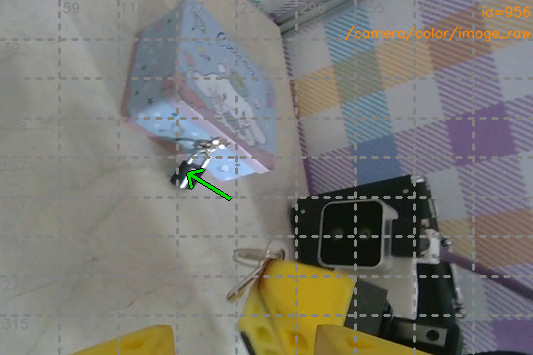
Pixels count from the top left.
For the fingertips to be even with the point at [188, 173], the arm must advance 304 mm.
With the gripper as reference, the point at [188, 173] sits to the left.
